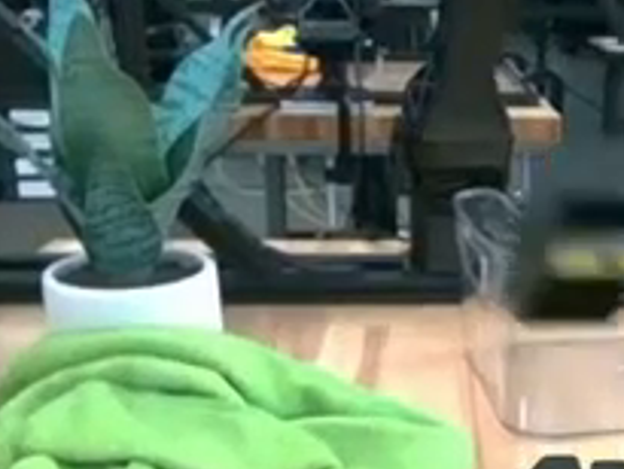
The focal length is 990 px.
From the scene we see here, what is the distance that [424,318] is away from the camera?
28.90 inches

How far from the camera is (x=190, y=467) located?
442 millimetres

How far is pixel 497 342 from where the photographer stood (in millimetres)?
545

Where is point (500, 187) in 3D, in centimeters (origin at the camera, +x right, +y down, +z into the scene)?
(14.3, -3.6, 74.4)

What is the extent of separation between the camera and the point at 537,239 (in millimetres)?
227

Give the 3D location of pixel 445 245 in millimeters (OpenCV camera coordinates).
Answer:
(104, 8, 766)

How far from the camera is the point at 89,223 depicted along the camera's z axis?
23.07 inches

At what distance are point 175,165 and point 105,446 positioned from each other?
0.187 metres

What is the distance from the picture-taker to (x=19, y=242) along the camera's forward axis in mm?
842

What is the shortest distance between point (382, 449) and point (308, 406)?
0.051m

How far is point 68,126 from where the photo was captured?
56.3 centimetres

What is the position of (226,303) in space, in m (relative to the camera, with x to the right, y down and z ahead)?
(-0.062, 0.054, 0.792)

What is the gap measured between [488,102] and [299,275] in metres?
0.206

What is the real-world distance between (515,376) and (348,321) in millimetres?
227

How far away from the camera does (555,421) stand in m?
0.526

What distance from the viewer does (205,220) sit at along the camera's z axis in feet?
2.566
